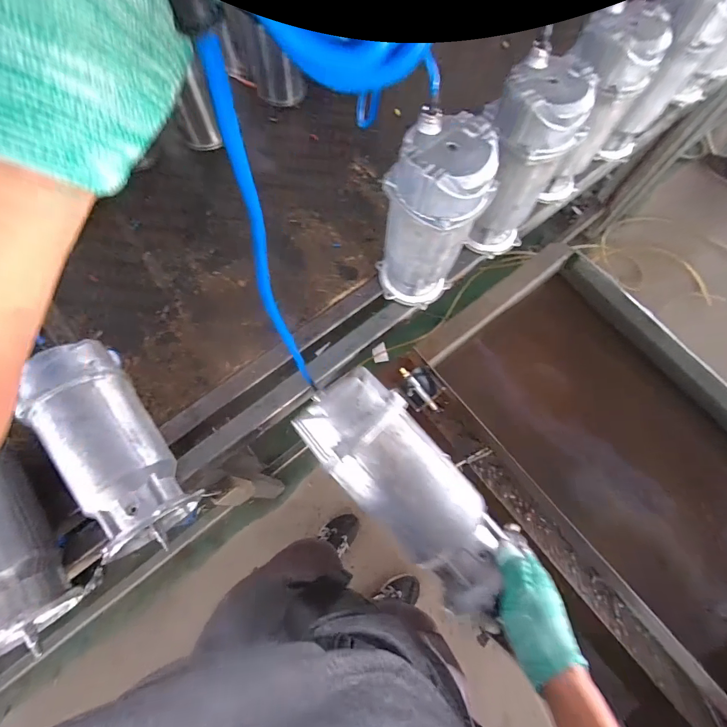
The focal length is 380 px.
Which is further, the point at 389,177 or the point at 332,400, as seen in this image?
the point at 389,177

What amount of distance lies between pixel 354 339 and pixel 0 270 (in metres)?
0.591

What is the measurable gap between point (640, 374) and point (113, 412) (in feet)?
3.329

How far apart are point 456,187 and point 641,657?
0.710 meters

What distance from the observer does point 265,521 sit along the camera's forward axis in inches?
52.34

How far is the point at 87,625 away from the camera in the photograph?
1.085 metres

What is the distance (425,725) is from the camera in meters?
0.290

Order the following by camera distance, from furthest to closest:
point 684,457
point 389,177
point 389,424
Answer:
point 684,457, point 389,177, point 389,424

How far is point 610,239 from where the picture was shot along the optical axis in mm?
1879

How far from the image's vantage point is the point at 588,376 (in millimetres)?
947

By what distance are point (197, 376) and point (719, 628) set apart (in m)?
1.023

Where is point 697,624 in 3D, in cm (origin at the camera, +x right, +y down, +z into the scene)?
(61.7, 48.2, 70.2)

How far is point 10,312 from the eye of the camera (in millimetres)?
130

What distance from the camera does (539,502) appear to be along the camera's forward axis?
609 millimetres

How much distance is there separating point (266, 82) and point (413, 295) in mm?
631

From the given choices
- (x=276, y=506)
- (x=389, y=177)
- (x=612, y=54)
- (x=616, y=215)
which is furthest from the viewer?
(x=616, y=215)

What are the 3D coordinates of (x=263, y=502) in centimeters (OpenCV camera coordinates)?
(-35.0, 48.6, 132.9)

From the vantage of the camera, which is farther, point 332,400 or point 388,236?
point 388,236

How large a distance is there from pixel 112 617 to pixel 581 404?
146.6 cm

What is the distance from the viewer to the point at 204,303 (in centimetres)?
71.0

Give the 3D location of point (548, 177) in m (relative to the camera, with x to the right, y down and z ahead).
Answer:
(0.300, -0.301, 0.614)

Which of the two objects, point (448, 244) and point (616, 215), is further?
point (616, 215)

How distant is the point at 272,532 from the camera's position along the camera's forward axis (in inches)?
52.33
